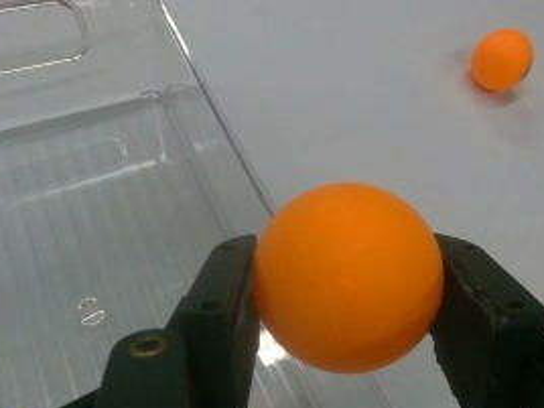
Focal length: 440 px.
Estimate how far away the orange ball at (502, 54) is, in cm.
28.1
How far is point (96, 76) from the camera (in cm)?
27.2
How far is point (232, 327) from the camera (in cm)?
7.3
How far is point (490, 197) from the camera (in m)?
0.272
